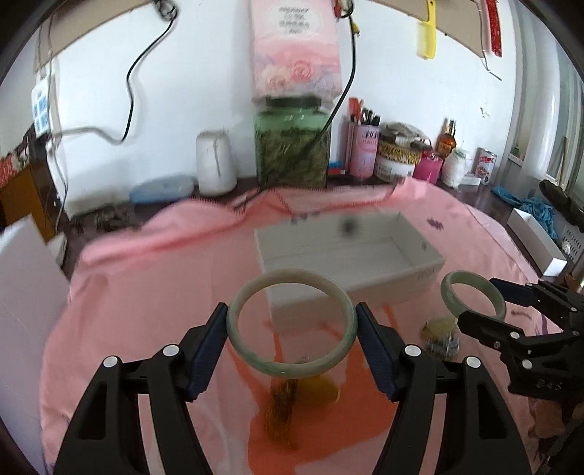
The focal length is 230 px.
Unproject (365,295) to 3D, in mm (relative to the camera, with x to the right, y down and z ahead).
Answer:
(63, 40, 185)

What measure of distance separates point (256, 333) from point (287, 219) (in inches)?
7.21

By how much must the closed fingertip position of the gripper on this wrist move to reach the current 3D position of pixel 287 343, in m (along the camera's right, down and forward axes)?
(-0.005, 0.048, 0.053)

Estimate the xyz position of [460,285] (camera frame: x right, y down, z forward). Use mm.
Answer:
(213, 47, 224)

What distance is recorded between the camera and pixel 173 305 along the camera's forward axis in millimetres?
207

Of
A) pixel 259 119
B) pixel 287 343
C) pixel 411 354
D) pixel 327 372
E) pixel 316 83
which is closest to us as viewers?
pixel 411 354

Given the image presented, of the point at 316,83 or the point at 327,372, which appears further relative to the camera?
the point at 316,83

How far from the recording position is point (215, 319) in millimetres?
94

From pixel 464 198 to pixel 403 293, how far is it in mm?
429

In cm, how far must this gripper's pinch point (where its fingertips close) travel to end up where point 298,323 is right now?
6.0

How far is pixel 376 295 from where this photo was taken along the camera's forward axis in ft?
0.630

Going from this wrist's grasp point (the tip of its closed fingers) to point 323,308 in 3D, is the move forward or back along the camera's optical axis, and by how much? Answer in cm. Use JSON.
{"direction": "forward", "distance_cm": 4.8}

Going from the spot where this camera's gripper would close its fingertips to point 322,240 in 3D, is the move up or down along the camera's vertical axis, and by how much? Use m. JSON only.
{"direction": "up", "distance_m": 0.044}

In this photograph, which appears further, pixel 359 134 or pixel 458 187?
pixel 458 187

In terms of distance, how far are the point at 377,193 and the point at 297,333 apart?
28.4cm

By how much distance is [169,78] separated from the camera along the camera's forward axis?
0.920ft

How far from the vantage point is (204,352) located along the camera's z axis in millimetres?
75

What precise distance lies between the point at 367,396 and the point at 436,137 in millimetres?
644

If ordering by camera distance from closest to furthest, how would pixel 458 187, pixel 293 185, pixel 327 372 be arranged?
pixel 327 372, pixel 293 185, pixel 458 187

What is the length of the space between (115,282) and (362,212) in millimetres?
375

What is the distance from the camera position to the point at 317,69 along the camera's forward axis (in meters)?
0.247

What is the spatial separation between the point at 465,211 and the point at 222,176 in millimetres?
478

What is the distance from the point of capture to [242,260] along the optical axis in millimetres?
260

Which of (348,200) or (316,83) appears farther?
(348,200)

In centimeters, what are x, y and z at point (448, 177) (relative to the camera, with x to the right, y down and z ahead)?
(40.6, -18.7, 46.2)

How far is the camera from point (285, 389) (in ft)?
0.496

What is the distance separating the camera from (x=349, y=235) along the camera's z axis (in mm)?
266
